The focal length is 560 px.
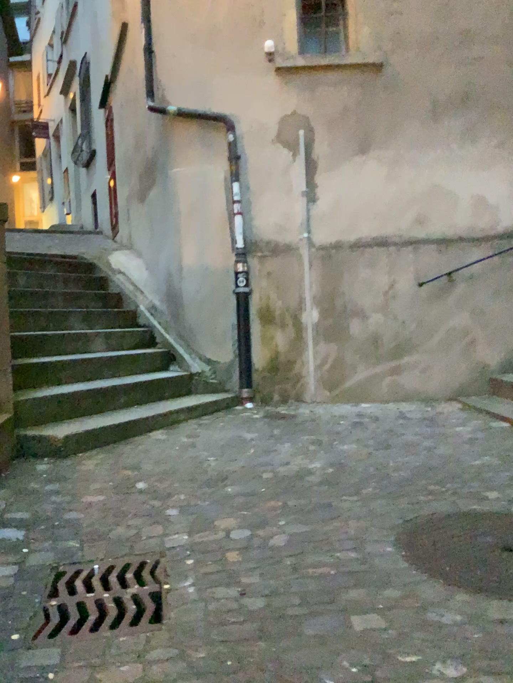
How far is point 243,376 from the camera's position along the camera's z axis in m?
4.62

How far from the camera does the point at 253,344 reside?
184 inches

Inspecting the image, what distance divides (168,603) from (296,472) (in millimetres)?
1248

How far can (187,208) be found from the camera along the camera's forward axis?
485 cm

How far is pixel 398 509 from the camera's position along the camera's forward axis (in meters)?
2.27

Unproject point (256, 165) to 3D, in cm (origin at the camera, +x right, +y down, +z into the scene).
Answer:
(1, -145, 482)

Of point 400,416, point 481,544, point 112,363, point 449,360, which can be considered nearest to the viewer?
point 481,544

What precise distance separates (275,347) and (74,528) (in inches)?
105

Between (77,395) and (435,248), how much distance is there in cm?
307

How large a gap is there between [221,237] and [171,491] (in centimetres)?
266

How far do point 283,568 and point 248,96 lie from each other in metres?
4.13

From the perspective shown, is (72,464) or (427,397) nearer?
(72,464)

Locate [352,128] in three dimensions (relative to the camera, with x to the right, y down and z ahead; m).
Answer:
(0.84, -1.77, 4.83)

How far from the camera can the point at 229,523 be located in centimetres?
223

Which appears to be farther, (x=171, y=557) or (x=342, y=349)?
(x=342, y=349)

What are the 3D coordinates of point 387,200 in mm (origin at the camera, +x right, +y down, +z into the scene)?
(1120, -1137, 4762)

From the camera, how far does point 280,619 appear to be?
5.00 feet

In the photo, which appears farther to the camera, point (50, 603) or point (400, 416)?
point (400, 416)

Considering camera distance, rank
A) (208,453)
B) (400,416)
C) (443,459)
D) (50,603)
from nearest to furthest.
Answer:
1. (50,603)
2. (443,459)
3. (208,453)
4. (400,416)

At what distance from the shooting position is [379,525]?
212cm

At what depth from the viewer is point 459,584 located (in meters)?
1.67

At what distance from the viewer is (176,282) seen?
4.91m

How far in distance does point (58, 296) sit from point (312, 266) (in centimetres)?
225
